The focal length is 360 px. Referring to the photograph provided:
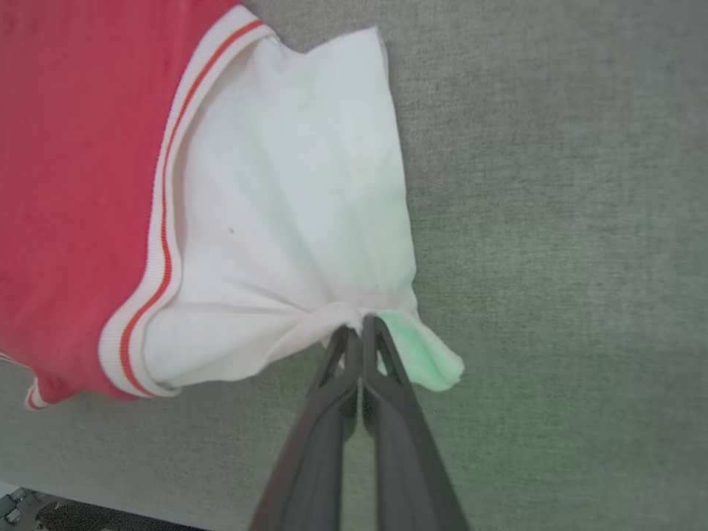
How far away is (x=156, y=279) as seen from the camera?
148 mm

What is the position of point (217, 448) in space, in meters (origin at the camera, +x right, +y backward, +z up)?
(-0.059, -0.156, -0.079)

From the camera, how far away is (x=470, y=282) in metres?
0.129

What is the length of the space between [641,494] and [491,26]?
0.169 meters

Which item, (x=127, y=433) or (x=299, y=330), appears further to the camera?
(x=127, y=433)

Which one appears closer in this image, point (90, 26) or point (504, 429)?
point (504, 429)

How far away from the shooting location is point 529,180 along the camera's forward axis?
126 mm

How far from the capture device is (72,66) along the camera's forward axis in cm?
16.2

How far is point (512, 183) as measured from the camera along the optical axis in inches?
5.02

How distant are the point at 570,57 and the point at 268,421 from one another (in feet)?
0.583

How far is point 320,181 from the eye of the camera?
13.4 cm

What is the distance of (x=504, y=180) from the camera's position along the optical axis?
0.128 meters

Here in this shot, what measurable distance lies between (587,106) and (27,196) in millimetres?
247

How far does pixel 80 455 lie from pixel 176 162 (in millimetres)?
155

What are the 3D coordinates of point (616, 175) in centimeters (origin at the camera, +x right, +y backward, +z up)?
(8.7, -12.0, 3.0)

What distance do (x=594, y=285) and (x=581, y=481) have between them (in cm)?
6.5

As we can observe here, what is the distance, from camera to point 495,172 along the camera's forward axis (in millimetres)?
129

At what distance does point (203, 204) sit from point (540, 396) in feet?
0.466

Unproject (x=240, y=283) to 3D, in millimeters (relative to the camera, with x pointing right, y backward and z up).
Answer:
(-44, -140, -7)

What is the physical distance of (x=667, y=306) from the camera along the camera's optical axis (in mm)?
115
